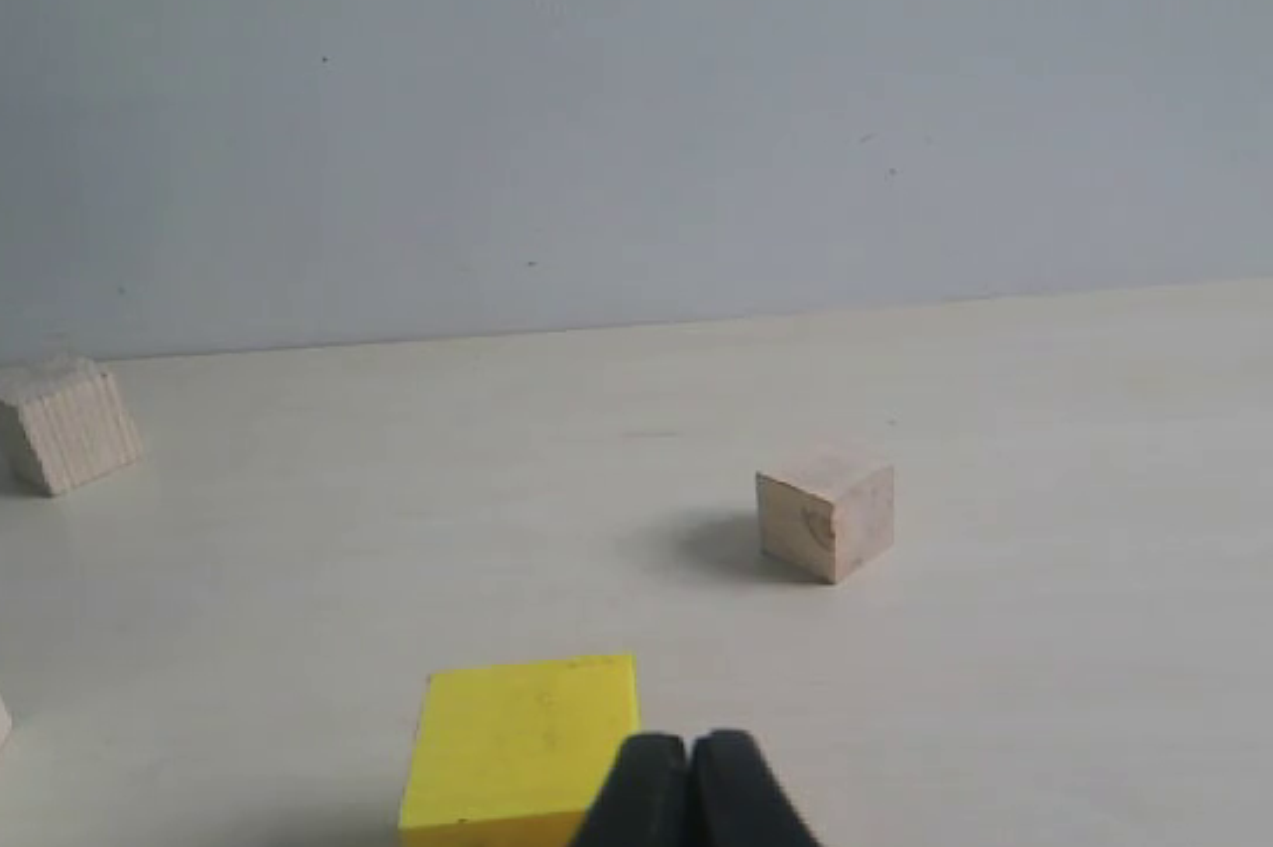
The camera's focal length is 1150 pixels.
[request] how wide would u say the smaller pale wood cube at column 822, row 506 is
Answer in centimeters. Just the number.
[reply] 5.4
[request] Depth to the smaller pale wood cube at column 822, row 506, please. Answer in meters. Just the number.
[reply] 0.439
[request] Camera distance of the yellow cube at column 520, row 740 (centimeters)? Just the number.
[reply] 31.1
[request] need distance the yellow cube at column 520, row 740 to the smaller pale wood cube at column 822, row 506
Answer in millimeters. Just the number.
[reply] 173
